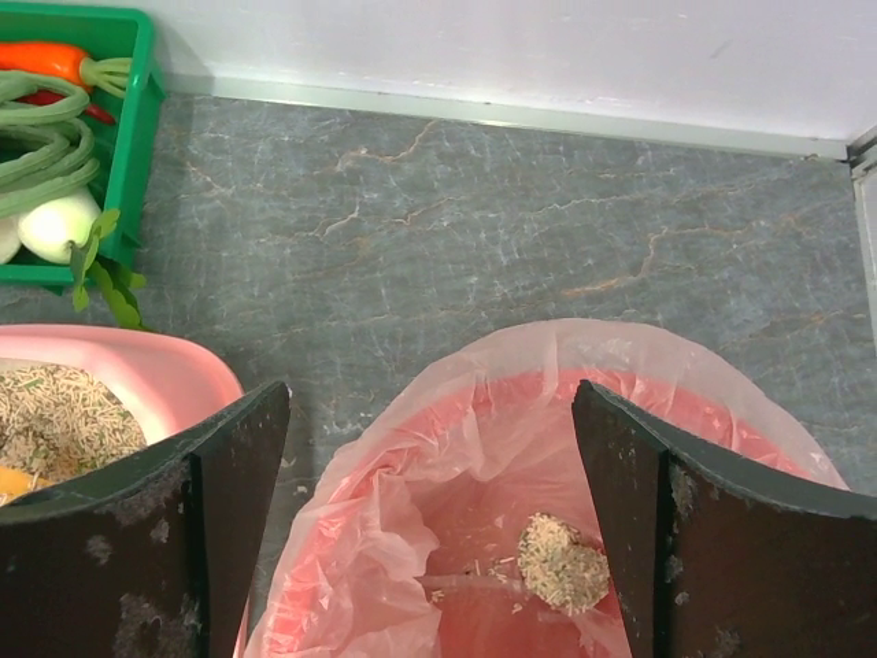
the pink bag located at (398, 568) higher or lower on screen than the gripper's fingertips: lower
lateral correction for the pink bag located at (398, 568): left
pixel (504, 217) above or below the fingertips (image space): above
